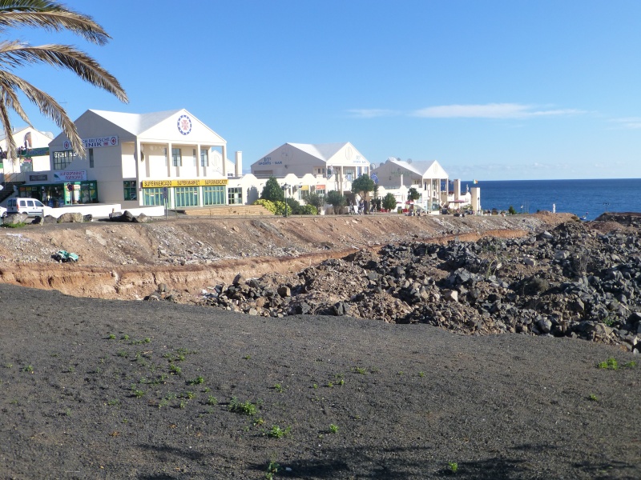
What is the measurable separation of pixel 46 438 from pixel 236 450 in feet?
7.29

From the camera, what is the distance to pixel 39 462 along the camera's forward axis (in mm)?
6727

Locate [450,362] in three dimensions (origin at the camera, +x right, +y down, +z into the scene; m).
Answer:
(2.38, 2.24, 11.52)

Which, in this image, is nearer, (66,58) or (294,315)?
(66,58)

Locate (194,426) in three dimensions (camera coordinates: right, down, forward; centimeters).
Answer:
(-158, 235, 789)

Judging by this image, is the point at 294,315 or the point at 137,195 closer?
the point at 294,315

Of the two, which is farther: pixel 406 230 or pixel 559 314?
pixel 406 230

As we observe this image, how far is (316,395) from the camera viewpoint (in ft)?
29.7

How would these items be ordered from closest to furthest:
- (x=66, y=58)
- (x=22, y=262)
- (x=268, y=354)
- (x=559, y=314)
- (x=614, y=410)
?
(x=614, y=410) < (x=268, y=354) < (x=66, y=58) < (x=559, y=314) < (x=22, y=262)

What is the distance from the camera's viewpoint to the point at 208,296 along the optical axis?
2445 cm

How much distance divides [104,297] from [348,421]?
16.5m

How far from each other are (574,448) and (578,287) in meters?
16.3

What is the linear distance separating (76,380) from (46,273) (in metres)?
13.4

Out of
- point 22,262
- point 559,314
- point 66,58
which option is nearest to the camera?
point 66,58

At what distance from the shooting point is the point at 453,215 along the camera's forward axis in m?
62.8

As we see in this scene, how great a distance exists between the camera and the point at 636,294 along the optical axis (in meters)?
23.8

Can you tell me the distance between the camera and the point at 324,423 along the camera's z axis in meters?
8.10

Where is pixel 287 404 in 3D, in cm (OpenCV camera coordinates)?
(-46, 227, 868)

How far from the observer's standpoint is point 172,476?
662cm

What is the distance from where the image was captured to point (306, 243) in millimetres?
40312

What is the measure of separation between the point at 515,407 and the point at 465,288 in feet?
51.7

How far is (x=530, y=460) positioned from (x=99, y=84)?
1246cm

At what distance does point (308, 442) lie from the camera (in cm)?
753
